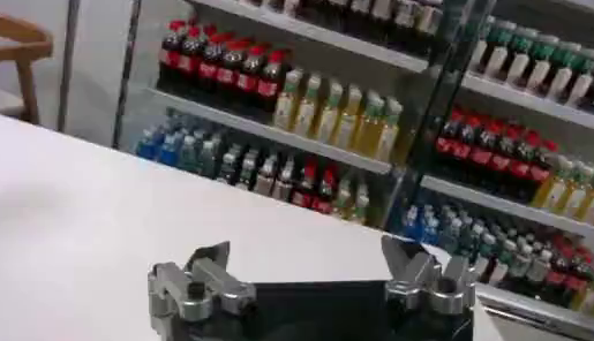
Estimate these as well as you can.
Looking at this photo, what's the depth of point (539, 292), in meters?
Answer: In this image, the depth of point (539, 292) is roughly 1.433 meters.
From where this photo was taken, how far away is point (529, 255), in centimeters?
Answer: Point (529, 255) sits 138.8 centimeters from the camera.
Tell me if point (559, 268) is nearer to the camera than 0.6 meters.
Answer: No.
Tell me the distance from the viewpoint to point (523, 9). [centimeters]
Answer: Looking through the camera, point (523, 9) is about 135.6 centimeters away.
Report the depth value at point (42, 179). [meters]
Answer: Measured from the camera, point (42, 179) is 0.465 meters away.
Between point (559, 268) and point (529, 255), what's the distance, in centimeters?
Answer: Point (559, 268) and point (529, 255) are 13.9 centimeters apart.
